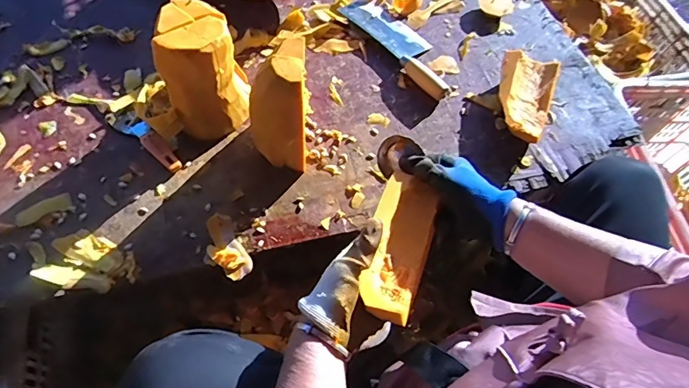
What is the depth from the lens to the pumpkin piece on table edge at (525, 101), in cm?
72.2
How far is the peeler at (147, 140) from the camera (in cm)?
66.8
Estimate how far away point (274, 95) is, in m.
0.56
